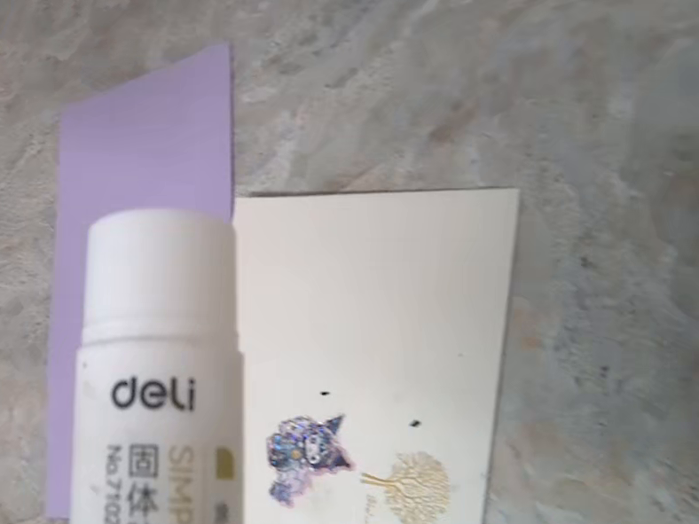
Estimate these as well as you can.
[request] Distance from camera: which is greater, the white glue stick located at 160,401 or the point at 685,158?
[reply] the point at 685,158
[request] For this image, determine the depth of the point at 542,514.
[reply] 21.6 centimetres
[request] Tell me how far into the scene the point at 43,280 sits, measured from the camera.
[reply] 31.4 centimetres
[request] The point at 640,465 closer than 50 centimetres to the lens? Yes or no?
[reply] yes
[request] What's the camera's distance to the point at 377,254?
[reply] 25.5 centimetres
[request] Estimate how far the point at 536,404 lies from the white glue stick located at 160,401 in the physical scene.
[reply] 17.5 centimetres
